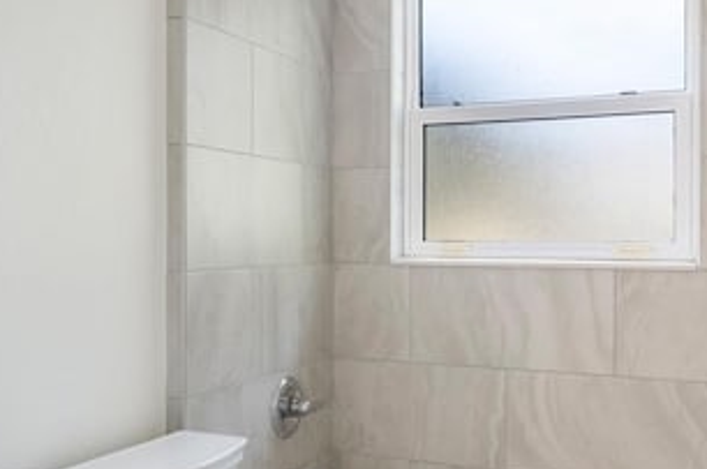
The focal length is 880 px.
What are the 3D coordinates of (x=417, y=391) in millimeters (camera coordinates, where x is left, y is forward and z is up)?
(-199, 2733, -496)

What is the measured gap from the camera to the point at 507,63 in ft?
9.17

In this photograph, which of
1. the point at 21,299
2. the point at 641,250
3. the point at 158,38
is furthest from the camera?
the point at 641,250

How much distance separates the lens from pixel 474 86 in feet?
9.27

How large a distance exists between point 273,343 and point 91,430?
2.25 feet

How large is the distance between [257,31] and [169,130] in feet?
1.55

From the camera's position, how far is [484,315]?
8.72ft

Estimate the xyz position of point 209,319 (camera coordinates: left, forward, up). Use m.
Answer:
(0.36, 2.20, -0.22)

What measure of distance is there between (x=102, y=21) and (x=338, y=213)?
1083mm

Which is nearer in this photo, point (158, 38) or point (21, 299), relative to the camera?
point (21, 299)

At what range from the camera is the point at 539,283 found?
259 cm

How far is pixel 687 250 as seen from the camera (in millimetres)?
2485

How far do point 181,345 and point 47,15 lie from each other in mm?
784

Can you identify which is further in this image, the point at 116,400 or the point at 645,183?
the point at 645,183

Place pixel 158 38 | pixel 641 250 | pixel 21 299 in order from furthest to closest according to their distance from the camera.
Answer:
pixel 641 250, pixel 158 38, pixel 21 299

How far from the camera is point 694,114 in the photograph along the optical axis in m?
2.49

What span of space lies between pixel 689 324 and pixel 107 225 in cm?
156

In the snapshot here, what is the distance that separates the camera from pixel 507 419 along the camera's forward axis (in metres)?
2.61

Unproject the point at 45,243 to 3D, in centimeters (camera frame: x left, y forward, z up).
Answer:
(63, 181, -2)

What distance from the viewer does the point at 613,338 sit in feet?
8.19

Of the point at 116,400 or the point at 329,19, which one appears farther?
the point at 329,19

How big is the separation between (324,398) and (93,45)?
1328mm

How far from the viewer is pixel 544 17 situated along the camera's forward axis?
2.75 meters
